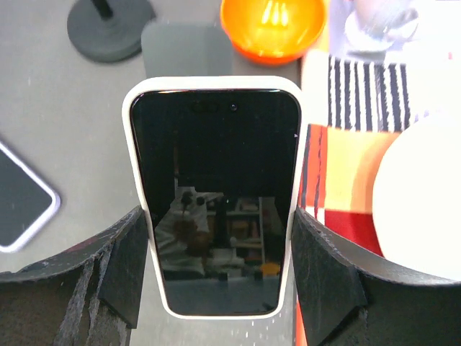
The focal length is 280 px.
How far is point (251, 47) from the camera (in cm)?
32.2
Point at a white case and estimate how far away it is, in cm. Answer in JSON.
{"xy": [166, 84], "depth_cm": 10.9}
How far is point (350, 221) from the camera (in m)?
0.289
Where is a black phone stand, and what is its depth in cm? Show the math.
Location: (104, 29)
Edge pixels: (68, 31), (142, 31)
Apparent size = 142 - 68 = 74 px
Physical size: about 9.6 cm
Depth = focal length * physical size / apparent size = 280 * 9.6 / 74 = 36.3 cm
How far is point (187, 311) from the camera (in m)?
0.177
